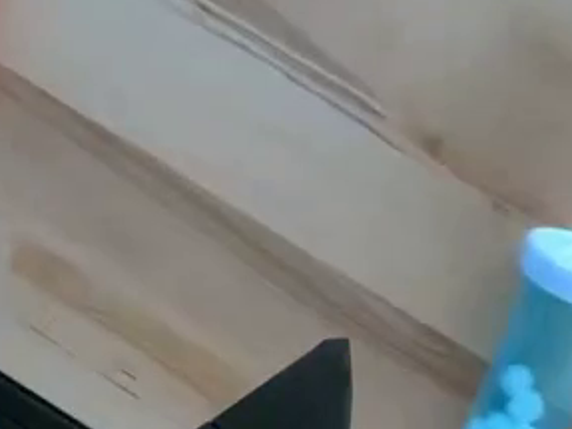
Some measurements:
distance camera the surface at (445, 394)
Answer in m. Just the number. 0.165
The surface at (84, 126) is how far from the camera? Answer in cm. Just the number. 19.0
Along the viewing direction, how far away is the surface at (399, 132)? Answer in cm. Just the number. 15.3
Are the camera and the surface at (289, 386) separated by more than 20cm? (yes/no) no
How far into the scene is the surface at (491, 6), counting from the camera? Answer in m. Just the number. 0.137
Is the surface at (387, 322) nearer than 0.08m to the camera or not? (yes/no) no
